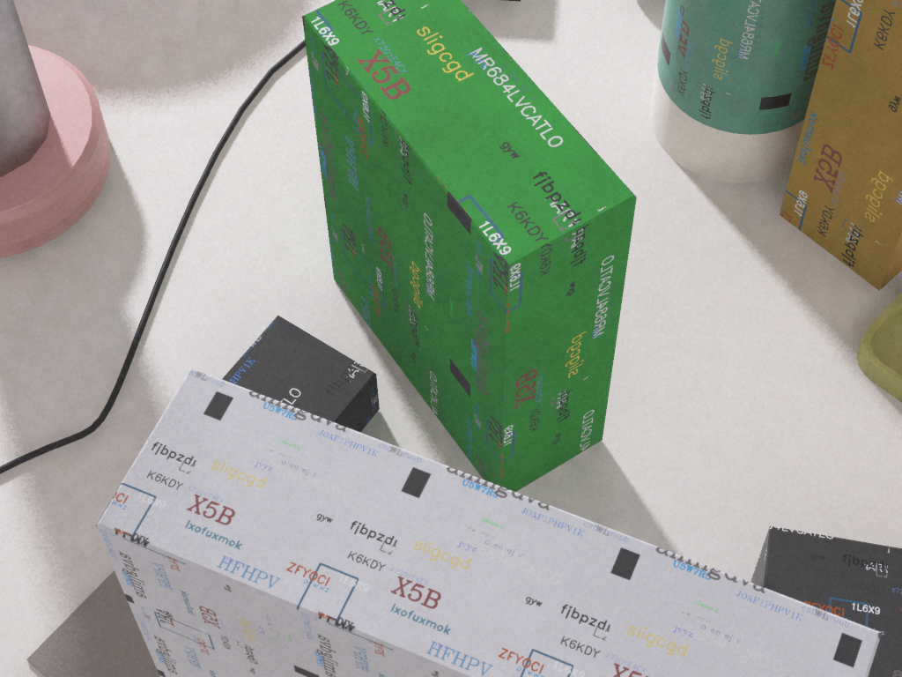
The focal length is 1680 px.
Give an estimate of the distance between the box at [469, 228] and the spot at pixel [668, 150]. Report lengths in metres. approx. 0.278 m
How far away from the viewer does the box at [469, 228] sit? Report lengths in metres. approx. 0.629 m
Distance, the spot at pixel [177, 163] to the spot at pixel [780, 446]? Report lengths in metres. approx. 0.343 m
